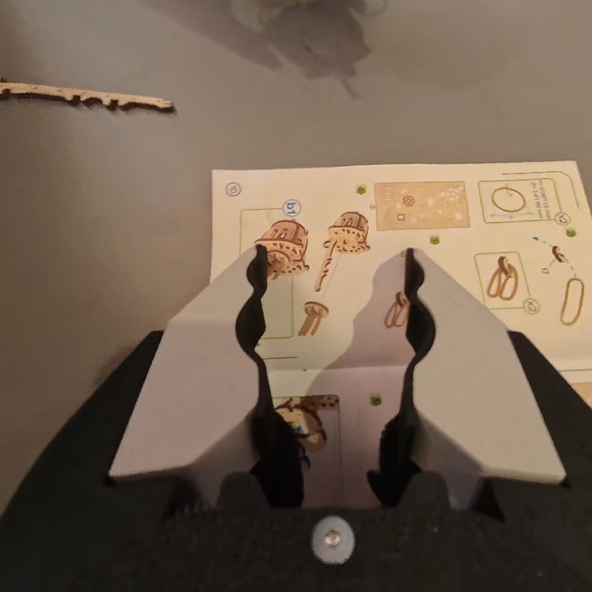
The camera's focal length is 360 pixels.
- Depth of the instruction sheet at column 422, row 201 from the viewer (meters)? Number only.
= 0.155
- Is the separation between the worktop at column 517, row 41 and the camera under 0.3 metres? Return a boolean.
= True
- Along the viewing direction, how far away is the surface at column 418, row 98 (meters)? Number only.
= 0.168
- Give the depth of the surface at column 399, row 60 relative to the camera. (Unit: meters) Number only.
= 0.174
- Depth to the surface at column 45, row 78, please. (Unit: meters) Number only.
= 0.192
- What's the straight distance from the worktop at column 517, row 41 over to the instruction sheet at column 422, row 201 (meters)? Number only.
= 0.104
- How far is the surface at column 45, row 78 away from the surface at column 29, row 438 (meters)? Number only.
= 0.165
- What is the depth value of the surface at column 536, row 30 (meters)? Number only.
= 0.169
